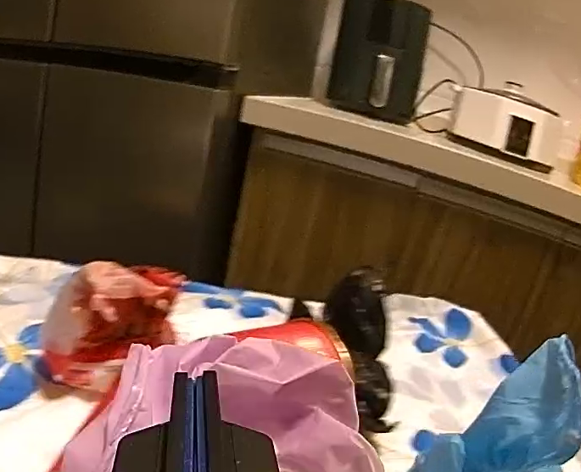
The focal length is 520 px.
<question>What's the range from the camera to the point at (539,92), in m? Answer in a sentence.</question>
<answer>In this image, the depth of the point at (539,92) is roughly 1.281 meters.</answer>
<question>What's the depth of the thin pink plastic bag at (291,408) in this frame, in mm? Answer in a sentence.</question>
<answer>From where the picture was taken, the thin pink plastic bag at (291,408) is about 128 millimeters away.</answer>
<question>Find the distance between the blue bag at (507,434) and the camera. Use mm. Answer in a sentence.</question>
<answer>From the viewpoint of this photo, the blue bag at (507,434) is 192 millimeters away.</answer>
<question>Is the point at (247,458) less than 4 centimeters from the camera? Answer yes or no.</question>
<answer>No</answer>
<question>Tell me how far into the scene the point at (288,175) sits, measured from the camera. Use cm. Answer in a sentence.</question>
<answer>In this image, the depth of the point at (288,175) is roughly 95.3 centimeters.</answer>
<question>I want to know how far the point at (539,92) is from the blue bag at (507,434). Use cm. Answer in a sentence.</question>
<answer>The distance of the point at (539,92) from the blue bag at (507,434) is about 133.5 centimeters.</answer>
